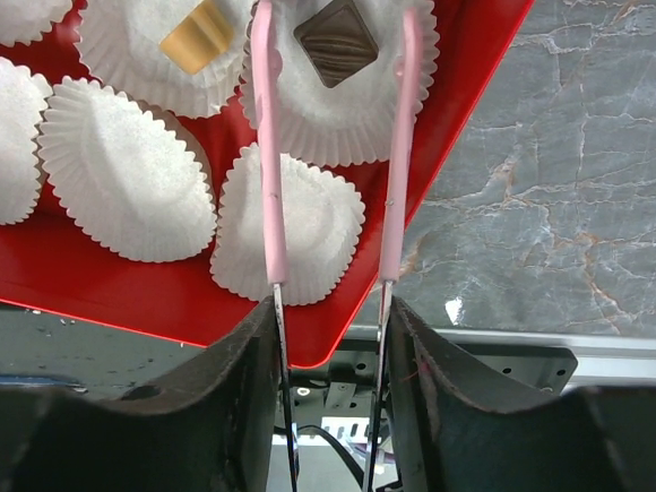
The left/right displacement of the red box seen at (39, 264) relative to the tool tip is 5.0 inches left.
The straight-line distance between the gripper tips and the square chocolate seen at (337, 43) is 4.0 inches.
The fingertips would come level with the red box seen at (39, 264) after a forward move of 1.4 inches.
